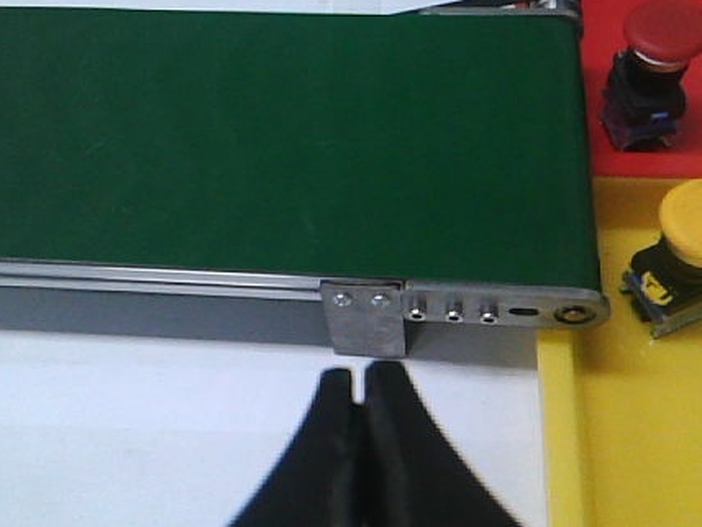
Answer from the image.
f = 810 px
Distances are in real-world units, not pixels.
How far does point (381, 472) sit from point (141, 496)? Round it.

I get 30 centimeters.

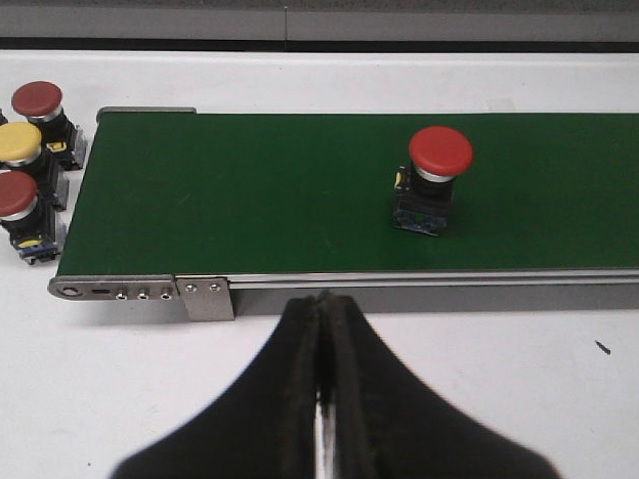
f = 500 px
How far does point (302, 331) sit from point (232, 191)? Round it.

I get 28 centimeters.

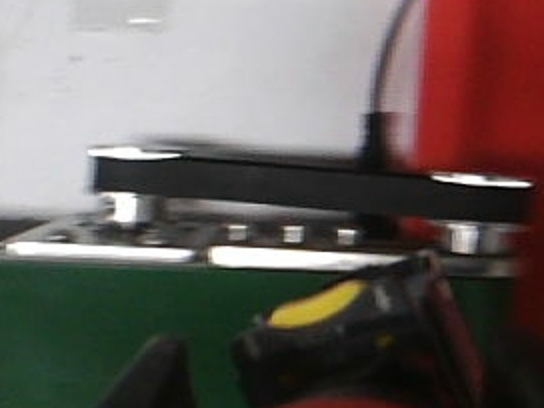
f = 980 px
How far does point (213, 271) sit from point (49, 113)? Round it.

I get 10 centimeters.

